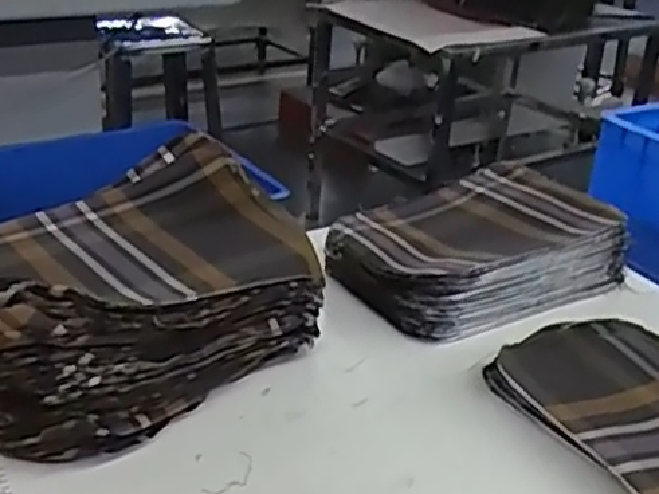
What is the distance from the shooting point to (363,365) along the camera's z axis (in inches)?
21.44

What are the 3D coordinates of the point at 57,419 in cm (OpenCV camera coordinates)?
(-13.6, 8.6, 41.9)

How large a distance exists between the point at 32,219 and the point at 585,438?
0.338m

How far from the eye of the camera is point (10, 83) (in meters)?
1.823

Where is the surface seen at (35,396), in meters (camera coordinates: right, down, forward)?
(-0.144, 0.073, 0.411)

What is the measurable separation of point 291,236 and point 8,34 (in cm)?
128.0

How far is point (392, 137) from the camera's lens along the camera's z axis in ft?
9.397

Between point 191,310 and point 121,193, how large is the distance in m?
0.144

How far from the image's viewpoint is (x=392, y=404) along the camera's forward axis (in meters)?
0.514

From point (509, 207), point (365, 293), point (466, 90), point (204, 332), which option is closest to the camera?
point (204, 332)

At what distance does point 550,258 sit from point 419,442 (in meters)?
0.188

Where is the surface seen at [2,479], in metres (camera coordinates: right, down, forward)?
(-0.165, 0.117, 0.421)

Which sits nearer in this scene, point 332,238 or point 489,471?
point 489,471

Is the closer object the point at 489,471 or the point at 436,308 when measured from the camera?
the point at 489,471

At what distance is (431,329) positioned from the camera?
1.845ft

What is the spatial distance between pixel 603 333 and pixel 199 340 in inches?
11.00

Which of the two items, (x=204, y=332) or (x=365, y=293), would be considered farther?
(x=365, y=293)

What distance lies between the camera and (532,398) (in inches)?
19.60

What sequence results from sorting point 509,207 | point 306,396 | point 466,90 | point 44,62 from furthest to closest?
point 466,90, point 44,62, point 509,207, point 306,396

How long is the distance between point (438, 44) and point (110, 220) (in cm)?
164.1

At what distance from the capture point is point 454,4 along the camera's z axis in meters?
2.530

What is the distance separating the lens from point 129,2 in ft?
5.760

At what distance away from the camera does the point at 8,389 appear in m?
0.412
